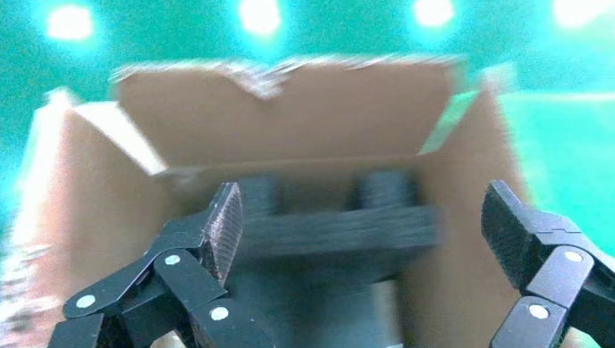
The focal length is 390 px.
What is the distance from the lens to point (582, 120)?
1.491 ft

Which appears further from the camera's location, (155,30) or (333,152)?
(155,30)

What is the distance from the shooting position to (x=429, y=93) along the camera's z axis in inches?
9.74

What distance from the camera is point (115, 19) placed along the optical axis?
46.5cm

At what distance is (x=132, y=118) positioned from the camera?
253 millimetres

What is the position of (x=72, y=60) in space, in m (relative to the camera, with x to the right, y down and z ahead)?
(-0.259, -0.126, 0.448)

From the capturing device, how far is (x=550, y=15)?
19.57 inches

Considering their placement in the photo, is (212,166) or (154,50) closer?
(212,166)

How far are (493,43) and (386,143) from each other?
11.76 inches

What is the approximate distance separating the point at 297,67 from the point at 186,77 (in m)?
0.064

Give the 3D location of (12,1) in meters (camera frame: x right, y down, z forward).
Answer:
(-0.335, -0.197, 0.466)

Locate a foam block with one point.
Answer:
(332,228)

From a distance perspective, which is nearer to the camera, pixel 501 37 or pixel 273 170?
pixel 273 170

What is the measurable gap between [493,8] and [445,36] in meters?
0.086

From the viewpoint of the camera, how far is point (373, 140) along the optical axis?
286 millimetres

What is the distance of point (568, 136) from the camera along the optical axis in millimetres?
447

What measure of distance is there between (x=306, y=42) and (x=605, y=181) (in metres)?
0.394

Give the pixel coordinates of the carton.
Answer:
(287, 117)

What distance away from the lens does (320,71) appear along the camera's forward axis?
0.754ft
